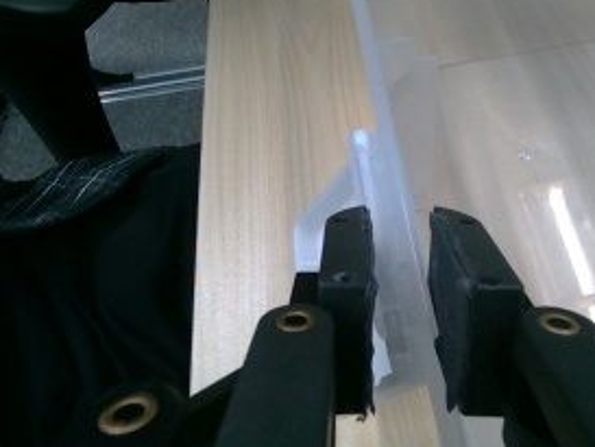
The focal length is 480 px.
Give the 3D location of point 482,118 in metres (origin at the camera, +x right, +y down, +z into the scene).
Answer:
(0.099, -0.056, 0.242)

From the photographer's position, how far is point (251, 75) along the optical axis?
29.6 centimetres

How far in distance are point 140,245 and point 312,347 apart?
277 mm

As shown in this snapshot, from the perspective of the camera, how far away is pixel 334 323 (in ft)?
0.245

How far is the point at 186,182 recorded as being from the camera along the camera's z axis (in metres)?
0.341

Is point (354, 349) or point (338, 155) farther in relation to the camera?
point (338, 155)

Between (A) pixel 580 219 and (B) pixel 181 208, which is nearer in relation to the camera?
(A) pixel 580 219

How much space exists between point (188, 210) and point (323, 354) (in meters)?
0.281

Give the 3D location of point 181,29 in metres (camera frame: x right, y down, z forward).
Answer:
(-0.341, -0.582, 1.449)

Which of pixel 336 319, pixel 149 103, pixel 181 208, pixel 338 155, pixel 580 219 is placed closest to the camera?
pixel 336 319

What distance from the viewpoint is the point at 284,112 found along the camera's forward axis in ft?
0.900

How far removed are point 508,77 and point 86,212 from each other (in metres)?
0.278

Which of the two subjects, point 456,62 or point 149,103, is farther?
point 149,103

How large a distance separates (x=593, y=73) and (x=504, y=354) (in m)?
0.239

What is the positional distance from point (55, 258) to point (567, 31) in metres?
0.344

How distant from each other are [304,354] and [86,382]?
0.262 m

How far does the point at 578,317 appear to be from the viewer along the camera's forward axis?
0.066 metres

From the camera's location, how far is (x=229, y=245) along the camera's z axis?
0.236 m

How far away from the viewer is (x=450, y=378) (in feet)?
0.260

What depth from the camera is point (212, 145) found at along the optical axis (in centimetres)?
27.1

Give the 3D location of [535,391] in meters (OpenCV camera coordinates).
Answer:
(0.031, 0.022, 0.059)

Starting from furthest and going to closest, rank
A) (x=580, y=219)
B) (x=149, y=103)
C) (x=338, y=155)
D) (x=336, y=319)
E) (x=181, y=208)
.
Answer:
(x=149, y=103), (x=181, y=208), (x=338, y=155), (x=580, y=219), (x=336, y=319)

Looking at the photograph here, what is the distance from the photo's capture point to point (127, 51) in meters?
1.435
